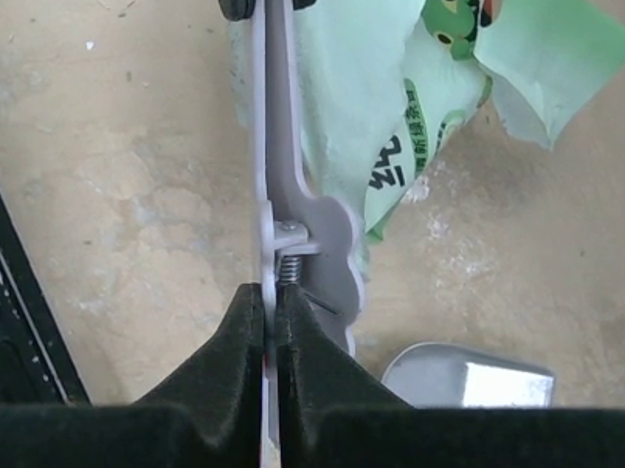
1. Depth to point (x=515, y=276), please.
(A) 112.7 cm (B) 74.0 cm (C) 48.6 cm (D) 171.5 cm
(C) 48.6 cm
2. What distance is there between point (x=216, y=211) and point (x=324, y=222)?
(A) 30.4 cm (B) 15.2 cm
(A) 30.4 cm
3. What is the distance between the camera and point (x=216, y=211)?
(A) 29.0 cm (B) 67.2 cm (C) 44.1 cm
(C) 44.1 cm
4. What's the z-distance of point (x=324, y=222) from the camera?
(A) 14.7 cm (B) 21.9 cm (C) 9.9 cm
(A) 14.7 cm
5. How big is the depth gap between point (x=414, y=124) and point (x=337, y=132)?
(A) 4.0 cm (B) 7.0 cm
(B) 7.0 cm
6. What's the z-distance of point (x=162, y=78) from the camera?
(A) 25.9 cm (B) 15.6 cm (C) 43.0 cm
(C) 43.0 cm
7. how far is point (x=414, y=124) from point (x=515, y=276) in real life
(A) 38.2 cm (B) 21.1 cm
(B) 21.1 cm
